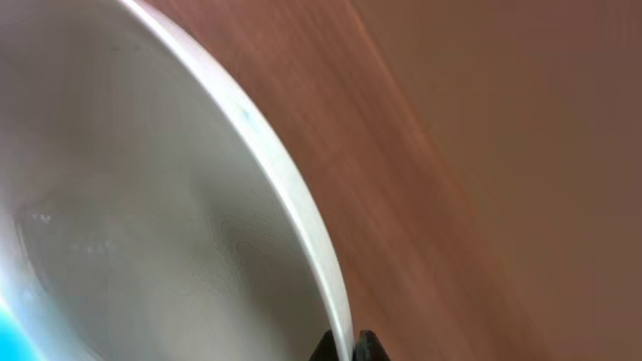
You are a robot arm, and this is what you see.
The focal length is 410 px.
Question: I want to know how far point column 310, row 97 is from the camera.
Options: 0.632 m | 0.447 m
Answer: 0.447 m

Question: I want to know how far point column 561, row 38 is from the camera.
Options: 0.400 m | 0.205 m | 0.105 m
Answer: 0.400 m

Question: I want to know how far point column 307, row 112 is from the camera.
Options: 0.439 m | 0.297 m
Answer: 0.439 m

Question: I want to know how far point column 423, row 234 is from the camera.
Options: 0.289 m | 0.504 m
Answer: 0.504 m

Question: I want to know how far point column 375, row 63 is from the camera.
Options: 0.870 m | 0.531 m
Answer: 0.531 m

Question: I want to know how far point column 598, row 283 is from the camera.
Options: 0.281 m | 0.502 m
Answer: 0.502 m

